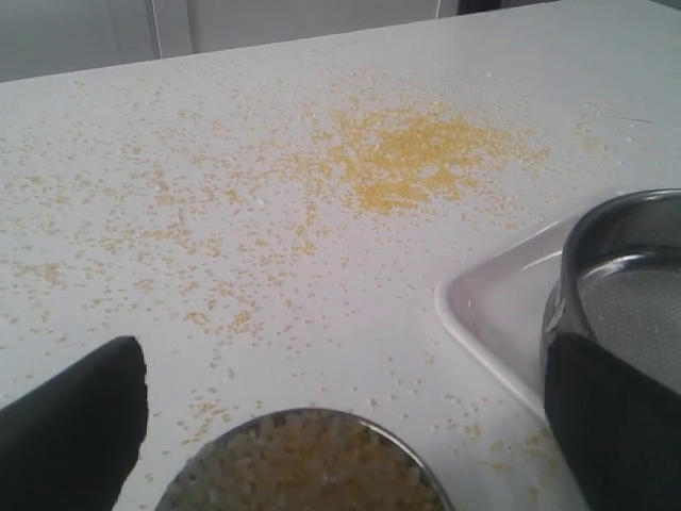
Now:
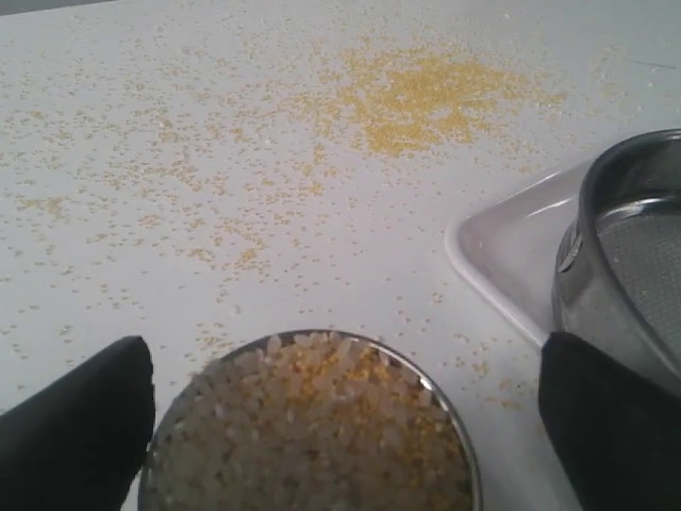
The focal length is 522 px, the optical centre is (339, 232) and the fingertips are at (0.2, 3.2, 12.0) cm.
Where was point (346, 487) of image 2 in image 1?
out of view
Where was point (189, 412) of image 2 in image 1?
[184, 497]
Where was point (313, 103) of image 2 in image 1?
[305, 163]
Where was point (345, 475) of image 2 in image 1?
out of view
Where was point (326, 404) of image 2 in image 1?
[317, 486]
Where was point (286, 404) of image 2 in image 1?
[278, 487]
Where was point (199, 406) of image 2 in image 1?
[193, 490]
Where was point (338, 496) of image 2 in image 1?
out of view
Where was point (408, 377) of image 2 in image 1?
[397, 455]
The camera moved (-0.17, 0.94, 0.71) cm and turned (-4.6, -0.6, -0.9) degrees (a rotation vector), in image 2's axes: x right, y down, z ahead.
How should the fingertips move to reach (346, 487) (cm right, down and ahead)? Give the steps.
Same point in image 1: out of view, so can't triangulate
Depth by eye: about 10.1 cm
Right of the camera = (x - centre x) * depth / focal length = (346 - 339) * 10.1 / 522 = 0.1 cm
Down from the camera = (y - centre y) * depth / focal length = (487 - 232) * 10.1 / 522 = 4.9 cm
Offset = (right, down, depth) - fingertips = (0.1, 4.9, 10.1) - (0.2, 3.2, 12.0) = (-0.1, 1.7, -1.9) cm
Between the fingers? yes
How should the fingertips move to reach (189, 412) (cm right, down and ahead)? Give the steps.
Same point in image 1: (184, 497)
Lens distortion: small
With the camera's turn undone = (184, 497) rotated by (4.6, 0.6, 0.9) degrees = (192, 443)
Shift in y = 443 - 412 = 31 px
Pixels from centre = 443 - 232 = 211 px
Depth = (focal length * move down - pixels from centre * move ahead) / shift = (522 * 0.94 - 211 * 0.71) / 31 = (490.68 - 149.81) / 31 = 340.87 / 31 = 11.0 cm
Right of the camera = (x - centre x) * depth / focal length = (189 - 339) * 11.0 / 522 = -3.2 cm
Down from the camera = (y - centre y) * depth / focal length = (412 - 232) * 11.0 / 522 = 3.8 cm
Offset = (right, down, depth) - fingertips = (-3.2, 3.8, 11.0) - (0.2, 3.2, 12.0) = (-3.4, 0.6, -1.0) cm
Between the fingers? maybe
